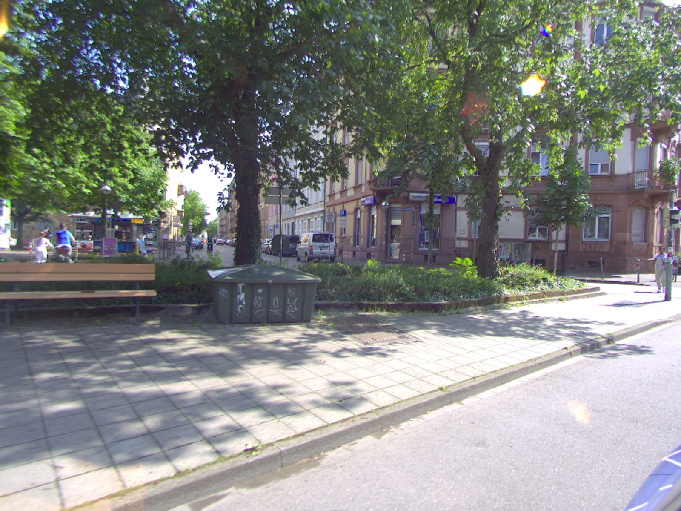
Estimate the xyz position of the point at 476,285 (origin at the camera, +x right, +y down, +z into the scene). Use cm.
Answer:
(314, 68, 979)

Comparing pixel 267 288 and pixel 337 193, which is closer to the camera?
pixel 267 288

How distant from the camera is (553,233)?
2556cm

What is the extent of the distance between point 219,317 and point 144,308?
1.38 meters

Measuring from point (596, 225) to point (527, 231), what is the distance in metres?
3.78

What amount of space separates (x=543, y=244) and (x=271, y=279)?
77.0ft

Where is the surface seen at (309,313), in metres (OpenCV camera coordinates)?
(-0.51, 0.92, 6.96)

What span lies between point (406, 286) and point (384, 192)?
1915cm

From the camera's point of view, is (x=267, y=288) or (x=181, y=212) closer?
(x=267, y=288)

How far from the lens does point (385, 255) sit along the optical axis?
23.4m

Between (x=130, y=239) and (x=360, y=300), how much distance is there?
23.7 metres

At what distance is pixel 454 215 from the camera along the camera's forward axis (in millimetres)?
26491

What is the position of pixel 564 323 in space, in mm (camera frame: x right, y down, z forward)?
(4269, 1242, 8086)

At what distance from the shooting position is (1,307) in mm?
6066

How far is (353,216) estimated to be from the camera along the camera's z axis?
3298 centimetres

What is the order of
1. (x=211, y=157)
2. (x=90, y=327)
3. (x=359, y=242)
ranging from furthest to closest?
(x=359, y=242) → (x=211, y=157) → (x=90, y=327)

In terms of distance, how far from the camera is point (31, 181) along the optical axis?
16.7 meters

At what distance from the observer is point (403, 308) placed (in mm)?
8191

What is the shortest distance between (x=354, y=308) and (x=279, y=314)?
1.79 meters

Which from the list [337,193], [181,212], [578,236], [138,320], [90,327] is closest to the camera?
[90,327]

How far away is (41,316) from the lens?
20.2 feet

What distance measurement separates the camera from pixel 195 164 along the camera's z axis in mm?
10001

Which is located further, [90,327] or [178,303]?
[178,303]
